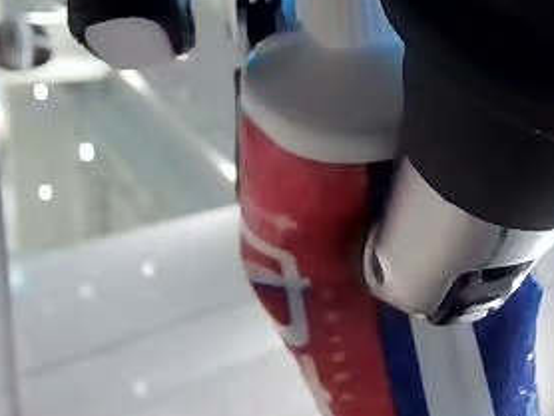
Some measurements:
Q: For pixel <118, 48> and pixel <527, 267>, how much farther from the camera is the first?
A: That's about 3.9 centimeters.
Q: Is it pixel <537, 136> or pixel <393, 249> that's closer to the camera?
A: Pixel <537, 136> is the nearer one.
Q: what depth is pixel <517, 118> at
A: Roughly 5.8 centimeters.
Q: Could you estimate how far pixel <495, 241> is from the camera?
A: It's 7.4 centimeters away.
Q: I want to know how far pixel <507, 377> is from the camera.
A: About 12.4 centimeters from the camera.
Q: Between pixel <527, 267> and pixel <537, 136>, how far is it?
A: Close to 3.1 centimeters.
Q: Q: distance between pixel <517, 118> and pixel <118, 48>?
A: I get 9.1 centimeters.
